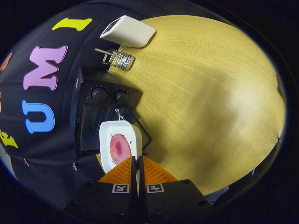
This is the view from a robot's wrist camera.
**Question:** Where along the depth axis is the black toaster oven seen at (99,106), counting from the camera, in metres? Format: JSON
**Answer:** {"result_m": 0.248}

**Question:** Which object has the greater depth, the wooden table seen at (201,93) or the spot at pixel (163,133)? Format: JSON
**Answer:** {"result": "spot at pixel (163,133)"}

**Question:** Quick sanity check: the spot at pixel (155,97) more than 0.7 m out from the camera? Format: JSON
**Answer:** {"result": false}

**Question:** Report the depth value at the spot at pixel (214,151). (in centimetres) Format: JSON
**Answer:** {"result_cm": 17.7}

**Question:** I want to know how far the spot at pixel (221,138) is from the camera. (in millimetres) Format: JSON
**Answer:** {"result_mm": 171}

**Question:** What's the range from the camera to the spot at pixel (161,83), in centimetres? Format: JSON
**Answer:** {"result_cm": 28.2}

